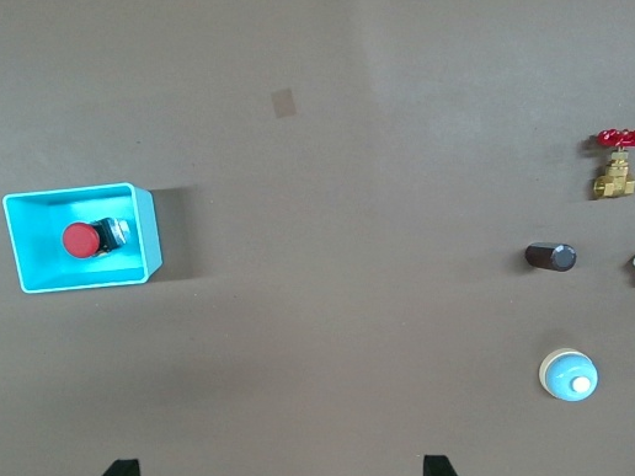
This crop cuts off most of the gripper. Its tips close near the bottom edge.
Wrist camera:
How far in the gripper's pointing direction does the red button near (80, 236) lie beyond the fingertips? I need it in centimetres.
About 34.9 centimetres
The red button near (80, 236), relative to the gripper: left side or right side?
Left
